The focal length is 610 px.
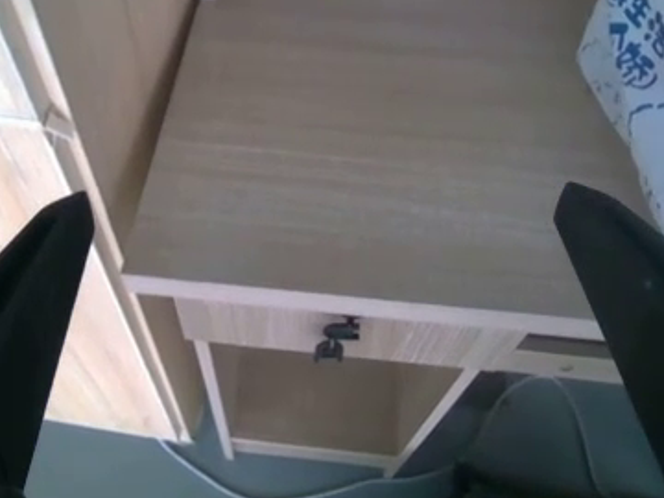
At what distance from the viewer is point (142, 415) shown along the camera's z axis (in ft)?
2.958

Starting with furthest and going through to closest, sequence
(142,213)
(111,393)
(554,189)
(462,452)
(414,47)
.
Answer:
1. (462,452)
2. (111,393)
3. (414,47)
4. (554,189)
5. (142,213)

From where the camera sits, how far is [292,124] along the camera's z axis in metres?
0.523

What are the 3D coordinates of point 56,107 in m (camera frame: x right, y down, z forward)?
(-0.175, -0.089, 0.365)

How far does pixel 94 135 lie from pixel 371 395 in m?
0.720

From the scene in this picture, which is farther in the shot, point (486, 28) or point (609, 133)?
point (486, 28)

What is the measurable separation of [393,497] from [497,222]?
713mm

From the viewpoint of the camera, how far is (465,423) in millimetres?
1127

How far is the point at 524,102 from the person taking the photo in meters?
0.569

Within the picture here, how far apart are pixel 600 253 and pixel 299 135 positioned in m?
0.416

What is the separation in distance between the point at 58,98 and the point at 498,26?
450 millimetres

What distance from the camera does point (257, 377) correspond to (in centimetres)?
100.6

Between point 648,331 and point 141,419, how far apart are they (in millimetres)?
915

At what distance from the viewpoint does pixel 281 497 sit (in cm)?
103.2

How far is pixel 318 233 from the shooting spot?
465 millimetres

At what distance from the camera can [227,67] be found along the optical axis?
0.553m

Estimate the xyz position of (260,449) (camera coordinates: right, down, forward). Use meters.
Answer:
(-0.120, 0.333, 1.008)

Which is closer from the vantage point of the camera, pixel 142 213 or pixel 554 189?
pixel 142 213

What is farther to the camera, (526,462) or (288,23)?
(526,462)

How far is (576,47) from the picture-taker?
0.619m

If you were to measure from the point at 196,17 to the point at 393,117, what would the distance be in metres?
0.224

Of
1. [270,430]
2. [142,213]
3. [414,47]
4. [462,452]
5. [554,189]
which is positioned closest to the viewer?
[142,213]

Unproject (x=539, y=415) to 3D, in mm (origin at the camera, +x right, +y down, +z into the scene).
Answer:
(369, 301, 1147)
